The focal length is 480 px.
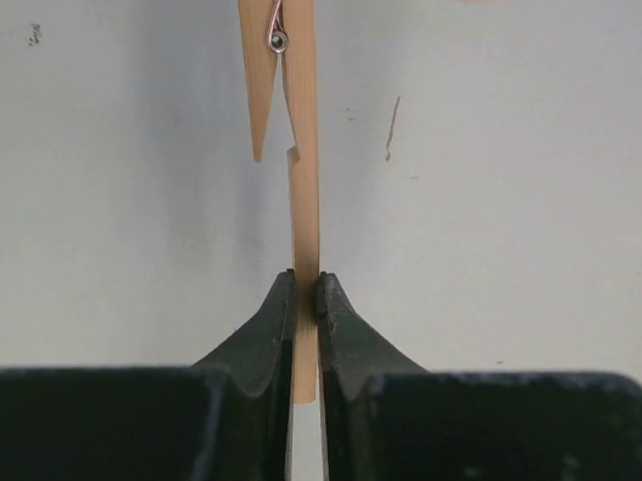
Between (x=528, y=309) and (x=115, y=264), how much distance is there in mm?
186

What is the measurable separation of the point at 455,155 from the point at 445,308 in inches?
2.75

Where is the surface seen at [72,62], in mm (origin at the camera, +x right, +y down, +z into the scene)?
(-94, -67, 176)

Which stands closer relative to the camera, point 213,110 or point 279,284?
point 279,284

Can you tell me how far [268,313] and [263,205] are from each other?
0.314 ft

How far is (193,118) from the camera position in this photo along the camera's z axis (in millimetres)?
185

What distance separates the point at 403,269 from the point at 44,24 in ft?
0.561

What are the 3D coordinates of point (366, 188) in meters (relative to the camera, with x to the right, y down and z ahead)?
(0.019, -0.022, 0.196)

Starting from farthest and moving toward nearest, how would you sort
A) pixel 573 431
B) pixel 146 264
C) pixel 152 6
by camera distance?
pixel 146 264 > pixel 152 6 > pixel 573 431

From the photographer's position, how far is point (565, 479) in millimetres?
30

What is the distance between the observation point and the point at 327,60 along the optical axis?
178 millimetres

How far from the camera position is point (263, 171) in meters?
0.193

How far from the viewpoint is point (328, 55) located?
17.8 centimetres

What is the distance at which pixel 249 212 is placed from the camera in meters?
0.199

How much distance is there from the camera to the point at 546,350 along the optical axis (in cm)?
22.6

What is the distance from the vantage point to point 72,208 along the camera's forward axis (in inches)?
7.72

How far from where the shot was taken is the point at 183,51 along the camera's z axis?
17.6 cm

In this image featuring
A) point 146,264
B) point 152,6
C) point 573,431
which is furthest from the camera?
point 146,264

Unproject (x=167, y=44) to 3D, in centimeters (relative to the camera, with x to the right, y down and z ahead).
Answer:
(-5.7, -7.3, 17.5)

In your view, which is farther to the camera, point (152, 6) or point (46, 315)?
point (46, 315)

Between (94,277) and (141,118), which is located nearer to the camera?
(141,118)

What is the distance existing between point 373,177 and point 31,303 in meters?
0.162

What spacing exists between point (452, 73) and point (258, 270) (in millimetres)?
113
